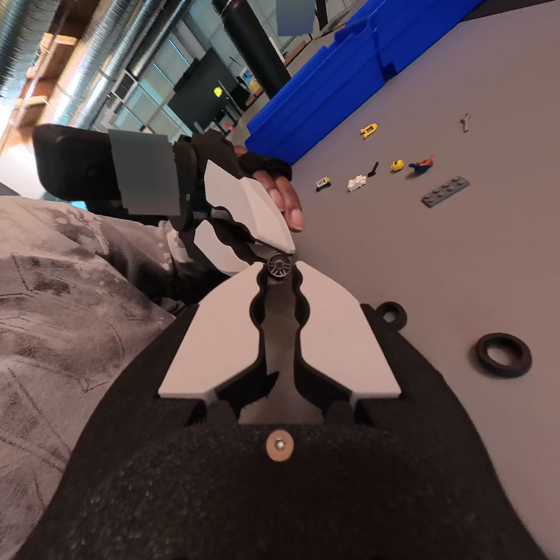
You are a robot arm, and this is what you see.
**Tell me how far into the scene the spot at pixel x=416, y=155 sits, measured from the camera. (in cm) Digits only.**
26.4

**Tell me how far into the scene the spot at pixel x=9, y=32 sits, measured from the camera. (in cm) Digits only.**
236.4

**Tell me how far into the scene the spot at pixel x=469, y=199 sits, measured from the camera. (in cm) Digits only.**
18.9

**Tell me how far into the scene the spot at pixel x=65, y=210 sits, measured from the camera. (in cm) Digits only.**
31.3

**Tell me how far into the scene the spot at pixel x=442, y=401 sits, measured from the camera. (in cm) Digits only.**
6.1

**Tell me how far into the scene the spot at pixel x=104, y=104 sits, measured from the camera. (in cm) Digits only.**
484.7

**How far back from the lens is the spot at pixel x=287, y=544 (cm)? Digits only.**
3.8

